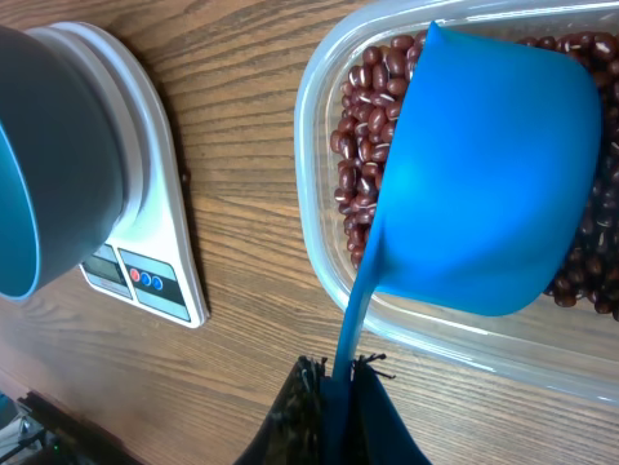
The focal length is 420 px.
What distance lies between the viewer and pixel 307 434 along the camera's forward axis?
0.202ft

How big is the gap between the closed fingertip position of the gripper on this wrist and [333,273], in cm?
6.7

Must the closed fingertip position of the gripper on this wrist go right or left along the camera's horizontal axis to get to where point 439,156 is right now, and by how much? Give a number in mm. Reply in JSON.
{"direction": "right", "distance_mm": 22}

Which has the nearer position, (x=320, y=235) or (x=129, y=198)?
(x=320, y=235)

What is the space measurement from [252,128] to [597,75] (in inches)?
7.10

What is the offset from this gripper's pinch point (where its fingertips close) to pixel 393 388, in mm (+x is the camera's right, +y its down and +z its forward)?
(45, 63, 163)

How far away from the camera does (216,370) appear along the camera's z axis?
14.47 inches

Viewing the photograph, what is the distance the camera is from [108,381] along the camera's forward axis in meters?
0.51

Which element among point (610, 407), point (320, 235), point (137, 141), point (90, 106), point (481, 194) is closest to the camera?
point (481, 194)

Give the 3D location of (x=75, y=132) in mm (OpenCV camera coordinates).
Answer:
(-123, -53, 231)

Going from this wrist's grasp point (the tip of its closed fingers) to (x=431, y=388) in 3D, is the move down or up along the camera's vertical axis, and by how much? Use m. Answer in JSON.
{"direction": "down", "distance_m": 0.057}

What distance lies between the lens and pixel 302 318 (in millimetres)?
284

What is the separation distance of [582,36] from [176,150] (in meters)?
0.25

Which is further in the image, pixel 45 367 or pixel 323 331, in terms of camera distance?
pixel 45 367

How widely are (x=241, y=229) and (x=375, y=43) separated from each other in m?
0.18

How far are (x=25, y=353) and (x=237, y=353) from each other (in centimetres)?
47.3

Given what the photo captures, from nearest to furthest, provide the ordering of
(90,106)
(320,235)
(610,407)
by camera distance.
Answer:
(320,235) → (610,407) → (90,106)

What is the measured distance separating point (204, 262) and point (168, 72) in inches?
5.31

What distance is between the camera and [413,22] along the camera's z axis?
11.3cm

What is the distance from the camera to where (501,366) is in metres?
0.13

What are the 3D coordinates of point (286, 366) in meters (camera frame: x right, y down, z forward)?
(-0.016, 0.098, 0.311)

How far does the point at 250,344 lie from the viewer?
326 mm

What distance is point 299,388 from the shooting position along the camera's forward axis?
0.249 feet

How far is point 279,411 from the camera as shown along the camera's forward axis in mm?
69

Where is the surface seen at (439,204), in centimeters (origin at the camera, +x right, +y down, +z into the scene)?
(3.0, -0.6, 9.5)

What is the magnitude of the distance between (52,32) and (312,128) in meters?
0.22

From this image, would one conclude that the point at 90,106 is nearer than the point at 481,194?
No
